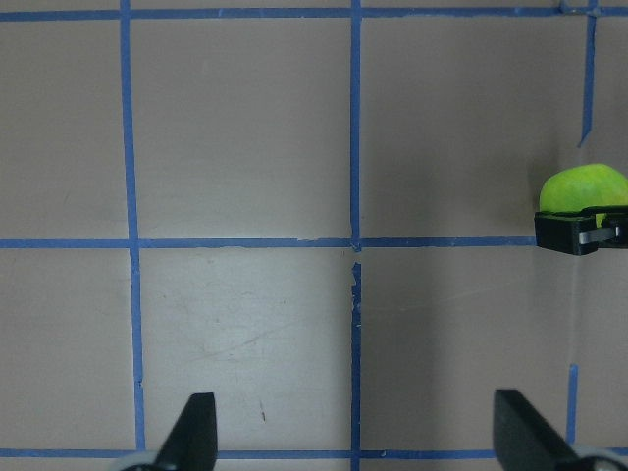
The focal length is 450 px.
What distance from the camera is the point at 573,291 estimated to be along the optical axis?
492 millimetres

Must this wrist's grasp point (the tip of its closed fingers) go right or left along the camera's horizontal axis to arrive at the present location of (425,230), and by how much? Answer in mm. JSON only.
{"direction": "right", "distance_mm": 104}

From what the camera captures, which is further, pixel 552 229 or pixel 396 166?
pixel 396 166

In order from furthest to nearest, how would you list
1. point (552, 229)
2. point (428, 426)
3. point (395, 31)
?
1. point (428, 426)
2. point (395, 31)
3. point (552, 229)

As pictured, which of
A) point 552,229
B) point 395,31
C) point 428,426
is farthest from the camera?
point 428,426

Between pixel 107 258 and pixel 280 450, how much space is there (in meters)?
0.286

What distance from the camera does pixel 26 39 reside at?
0.473 metres

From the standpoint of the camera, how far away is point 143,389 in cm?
50.5

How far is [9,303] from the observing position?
49.8cm

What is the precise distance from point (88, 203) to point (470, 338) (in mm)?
438

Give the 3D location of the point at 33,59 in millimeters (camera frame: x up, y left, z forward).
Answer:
(187, 296, 475)

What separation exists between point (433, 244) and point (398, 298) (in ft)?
0.226

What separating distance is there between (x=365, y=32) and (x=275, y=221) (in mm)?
217

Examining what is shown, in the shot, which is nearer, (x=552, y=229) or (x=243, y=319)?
(x=552, y=229)

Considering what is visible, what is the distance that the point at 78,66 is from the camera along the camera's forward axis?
475mm

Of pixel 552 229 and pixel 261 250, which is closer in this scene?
pixel 552 229

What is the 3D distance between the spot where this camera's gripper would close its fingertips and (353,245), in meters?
0.334

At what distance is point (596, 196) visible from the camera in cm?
41.4

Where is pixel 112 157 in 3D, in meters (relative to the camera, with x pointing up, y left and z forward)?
(0.085, 0.217, 0.483)

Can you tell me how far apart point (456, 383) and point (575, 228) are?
0.215 metres

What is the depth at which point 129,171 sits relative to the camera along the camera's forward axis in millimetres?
484

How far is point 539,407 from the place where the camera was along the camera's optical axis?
0.504 meters

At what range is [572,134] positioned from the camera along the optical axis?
0.478m

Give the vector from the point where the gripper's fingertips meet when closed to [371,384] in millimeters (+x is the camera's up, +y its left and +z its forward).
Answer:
(-105, -48, 343)

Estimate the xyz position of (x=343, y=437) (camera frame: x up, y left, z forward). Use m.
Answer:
(-0.223, -0.030, 0.508)

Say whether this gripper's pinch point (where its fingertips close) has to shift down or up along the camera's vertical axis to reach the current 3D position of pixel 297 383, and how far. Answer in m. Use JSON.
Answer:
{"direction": "down", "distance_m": 0.104}

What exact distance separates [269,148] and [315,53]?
109 mm
